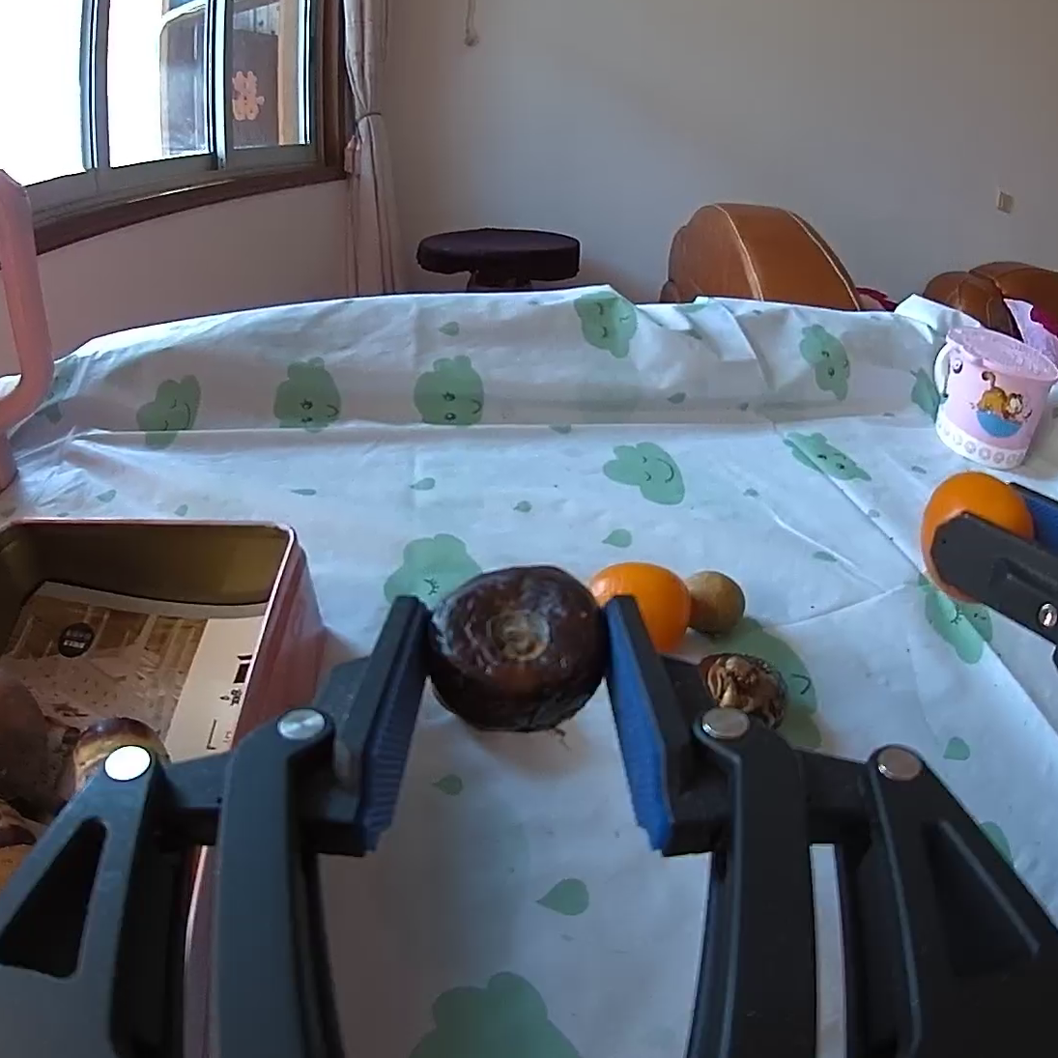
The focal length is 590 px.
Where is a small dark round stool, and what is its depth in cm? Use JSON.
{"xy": [500, 257], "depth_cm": 192.4}
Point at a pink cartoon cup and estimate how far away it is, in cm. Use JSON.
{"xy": [994, 384], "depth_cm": 31.6}
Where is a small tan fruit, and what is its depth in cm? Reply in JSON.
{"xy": [715, 593], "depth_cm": 21.2}
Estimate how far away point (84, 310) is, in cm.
102.0
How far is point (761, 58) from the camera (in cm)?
184.6
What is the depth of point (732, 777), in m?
0.067
